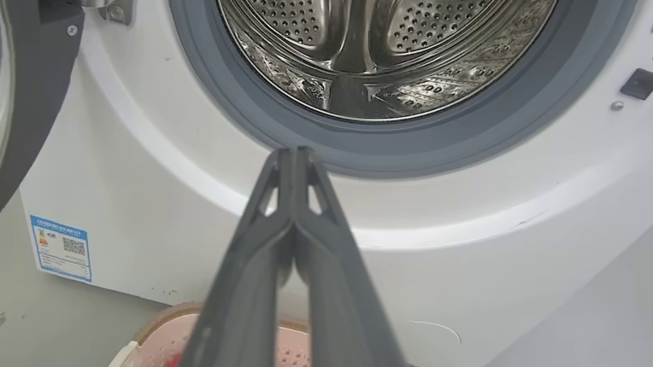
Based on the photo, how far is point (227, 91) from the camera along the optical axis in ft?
1.211

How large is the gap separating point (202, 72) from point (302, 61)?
42.0 cm

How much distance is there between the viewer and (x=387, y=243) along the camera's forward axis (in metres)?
0.461

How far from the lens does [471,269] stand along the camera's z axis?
47.3 centimetres

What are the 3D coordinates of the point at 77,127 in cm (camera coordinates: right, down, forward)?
(-23.4, -5.2, 37.9)

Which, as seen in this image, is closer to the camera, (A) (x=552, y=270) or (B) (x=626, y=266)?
(A) (x=552, y=270)

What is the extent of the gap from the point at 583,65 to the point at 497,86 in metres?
0.085

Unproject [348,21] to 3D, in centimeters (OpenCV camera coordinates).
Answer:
(3.7, -28.0, 71.1)

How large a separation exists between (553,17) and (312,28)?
1.482 feet

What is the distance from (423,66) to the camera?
743mm

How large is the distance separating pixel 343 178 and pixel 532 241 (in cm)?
19.7

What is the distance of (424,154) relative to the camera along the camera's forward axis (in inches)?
15.69

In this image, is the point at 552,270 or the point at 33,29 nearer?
the point at 33,29

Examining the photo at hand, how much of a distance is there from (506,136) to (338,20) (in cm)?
43.4

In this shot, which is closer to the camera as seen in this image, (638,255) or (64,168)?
(64,168)

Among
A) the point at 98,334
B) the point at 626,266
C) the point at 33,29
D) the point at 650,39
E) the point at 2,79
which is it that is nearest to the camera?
the point at 2,79

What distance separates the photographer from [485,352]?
0.592 meters

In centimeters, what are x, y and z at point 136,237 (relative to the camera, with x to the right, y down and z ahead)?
(-21.8, 6.2, 48.1)

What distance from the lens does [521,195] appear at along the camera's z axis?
42.2cm

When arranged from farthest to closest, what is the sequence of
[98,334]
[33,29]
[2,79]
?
[98,334]
[33,29]
[2,79]

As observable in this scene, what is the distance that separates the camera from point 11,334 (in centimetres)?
51.5

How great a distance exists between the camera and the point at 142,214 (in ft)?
1.487

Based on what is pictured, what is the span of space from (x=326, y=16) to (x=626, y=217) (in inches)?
20.42
